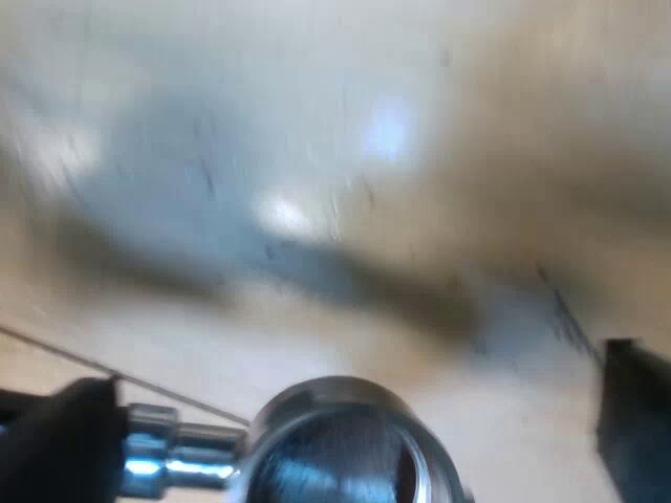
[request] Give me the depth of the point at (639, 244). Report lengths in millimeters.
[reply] about 246 mm
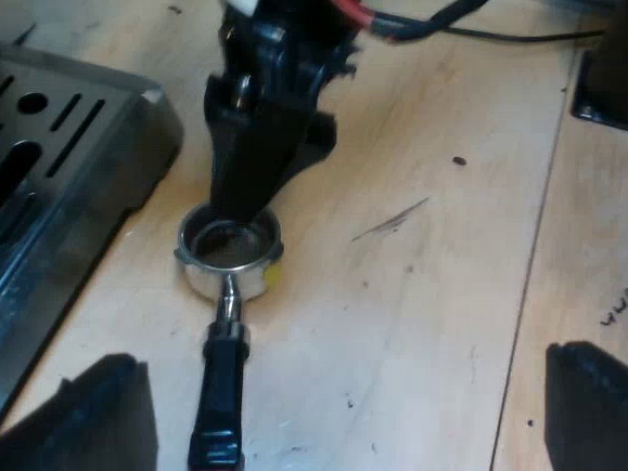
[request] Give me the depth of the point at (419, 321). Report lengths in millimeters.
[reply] about 395 mm
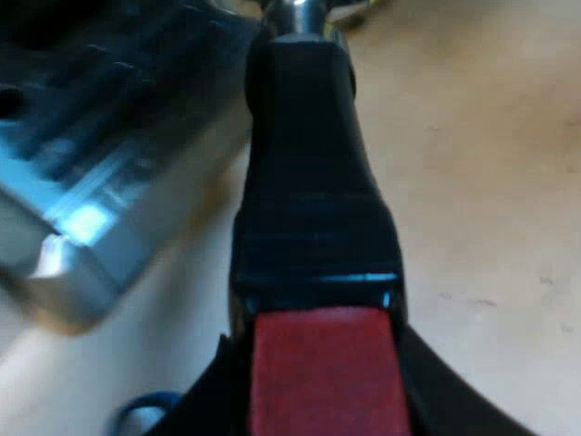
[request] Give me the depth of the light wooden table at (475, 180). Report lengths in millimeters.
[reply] about 323 mm
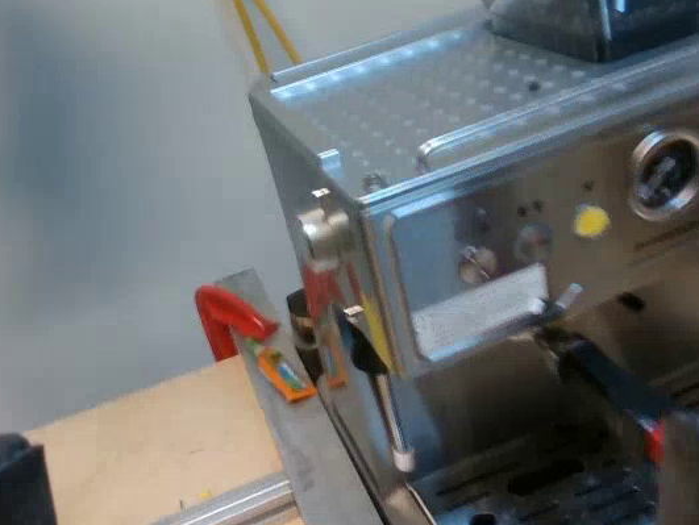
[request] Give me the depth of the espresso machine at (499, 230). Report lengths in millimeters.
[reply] about 369 mm
